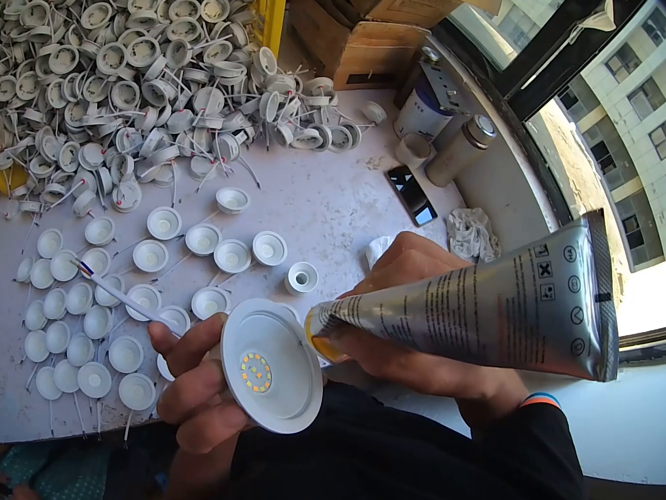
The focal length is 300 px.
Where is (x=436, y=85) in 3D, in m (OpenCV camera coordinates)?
(0.269, -0.404, 0.627)

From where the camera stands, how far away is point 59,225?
1.580ft

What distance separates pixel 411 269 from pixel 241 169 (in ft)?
1.97

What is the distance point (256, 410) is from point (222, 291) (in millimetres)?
477

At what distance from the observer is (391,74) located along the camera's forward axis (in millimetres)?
818

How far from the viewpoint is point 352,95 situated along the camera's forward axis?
0.85 m

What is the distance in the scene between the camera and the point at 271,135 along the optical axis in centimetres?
65.6

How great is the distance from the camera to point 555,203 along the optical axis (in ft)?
1.92

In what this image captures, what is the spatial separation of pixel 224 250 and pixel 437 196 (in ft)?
1.87

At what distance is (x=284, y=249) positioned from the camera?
0.60 metres

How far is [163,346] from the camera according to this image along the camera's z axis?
132mm

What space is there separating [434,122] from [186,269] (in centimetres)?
70.2

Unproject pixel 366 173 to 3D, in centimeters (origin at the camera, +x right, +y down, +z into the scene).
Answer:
(8.6, -19.2, 73.3)

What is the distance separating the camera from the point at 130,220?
54.5 cm

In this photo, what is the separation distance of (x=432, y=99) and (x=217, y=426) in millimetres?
746

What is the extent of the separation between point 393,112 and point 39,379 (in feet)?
3.82

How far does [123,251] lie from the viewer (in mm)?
516

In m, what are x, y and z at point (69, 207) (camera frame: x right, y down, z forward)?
(-0.618, -0.115, 0.497)
